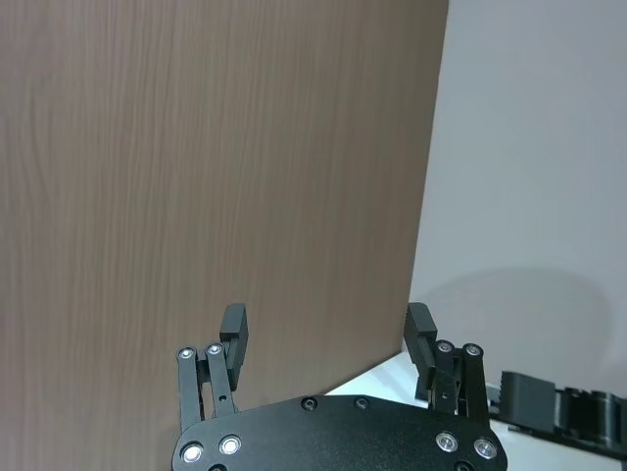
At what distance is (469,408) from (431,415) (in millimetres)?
25

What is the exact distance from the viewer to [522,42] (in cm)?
61.9

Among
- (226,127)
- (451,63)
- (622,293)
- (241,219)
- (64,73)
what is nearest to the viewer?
(64,73)

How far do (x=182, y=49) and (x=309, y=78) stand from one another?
172 millimetres

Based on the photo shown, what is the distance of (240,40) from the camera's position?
1.280 feet

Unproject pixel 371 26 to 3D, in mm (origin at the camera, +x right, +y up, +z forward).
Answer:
(84, 301, 546)

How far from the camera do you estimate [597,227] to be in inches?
22.86

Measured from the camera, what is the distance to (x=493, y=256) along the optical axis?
0.68 metres

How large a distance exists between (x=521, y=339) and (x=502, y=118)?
0.38m

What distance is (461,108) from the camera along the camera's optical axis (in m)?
0.69

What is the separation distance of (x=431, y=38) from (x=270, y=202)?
17.84 inches

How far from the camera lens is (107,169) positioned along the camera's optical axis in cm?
31.6

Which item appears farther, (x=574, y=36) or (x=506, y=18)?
(x=506, y=18)

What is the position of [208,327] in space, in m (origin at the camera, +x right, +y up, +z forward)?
(-0.115, -0.099, 0.425)

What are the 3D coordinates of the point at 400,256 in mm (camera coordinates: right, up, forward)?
(168, -37, 739)

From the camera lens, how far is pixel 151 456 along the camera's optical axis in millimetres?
397

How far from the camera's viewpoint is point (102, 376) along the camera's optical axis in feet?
1.12

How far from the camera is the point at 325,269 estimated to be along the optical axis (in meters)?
0.57

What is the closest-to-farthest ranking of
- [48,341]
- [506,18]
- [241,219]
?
[48,341] < [241,219] < [506,18]

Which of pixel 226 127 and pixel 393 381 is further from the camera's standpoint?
pixel 393 381

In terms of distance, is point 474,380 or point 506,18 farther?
point 506,18

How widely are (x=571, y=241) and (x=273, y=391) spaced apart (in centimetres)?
51.2

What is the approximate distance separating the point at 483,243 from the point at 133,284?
584mm
